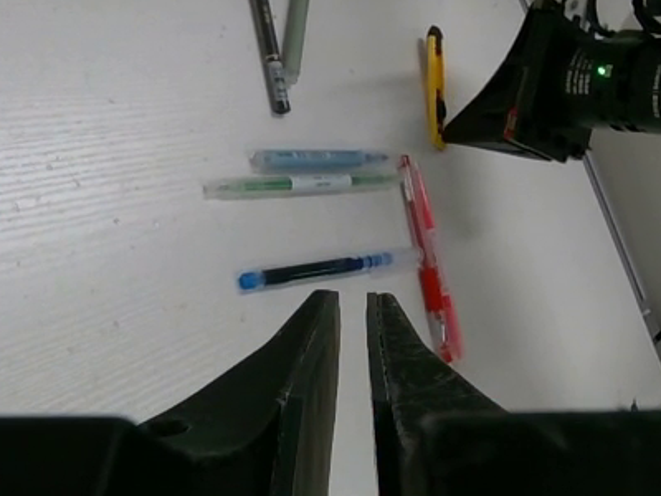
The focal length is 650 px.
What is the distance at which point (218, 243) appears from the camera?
35.6cm

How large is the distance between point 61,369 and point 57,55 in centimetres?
15.3

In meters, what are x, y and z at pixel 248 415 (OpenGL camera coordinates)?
(-0.010, -0.020, -0.079)

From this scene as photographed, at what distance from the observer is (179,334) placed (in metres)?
0.328

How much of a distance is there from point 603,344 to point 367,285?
0.944 ft

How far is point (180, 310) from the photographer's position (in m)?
0.332

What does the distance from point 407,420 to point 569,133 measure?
1.277ft

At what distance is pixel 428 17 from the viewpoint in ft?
1.758

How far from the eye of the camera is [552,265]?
0.558 meters

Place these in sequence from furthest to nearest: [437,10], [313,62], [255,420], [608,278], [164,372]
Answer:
1. [608,278]
2. [437,10]
3. [313,62]
4. [164,372]
5. [255,420]

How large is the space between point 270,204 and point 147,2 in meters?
0.132

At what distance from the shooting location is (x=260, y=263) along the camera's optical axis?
36.8 centimetres

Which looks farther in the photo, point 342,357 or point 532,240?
point 532,240

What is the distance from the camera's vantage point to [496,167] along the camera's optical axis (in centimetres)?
54.2

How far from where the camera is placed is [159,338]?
0.321m

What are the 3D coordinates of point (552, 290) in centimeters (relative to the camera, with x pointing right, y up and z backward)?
(19.2, -3.6, -54.9)

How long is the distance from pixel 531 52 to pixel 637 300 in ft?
1.278

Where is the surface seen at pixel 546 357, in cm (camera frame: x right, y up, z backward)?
(17.6, -9.0, -51.7)

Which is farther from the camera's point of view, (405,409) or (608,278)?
(608,278)

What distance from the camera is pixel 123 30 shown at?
0.352 m

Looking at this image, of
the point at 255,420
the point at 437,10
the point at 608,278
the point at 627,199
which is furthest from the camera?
the point at 627,199

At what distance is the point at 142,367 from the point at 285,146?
16.1 cm

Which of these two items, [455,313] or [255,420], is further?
[455,313]
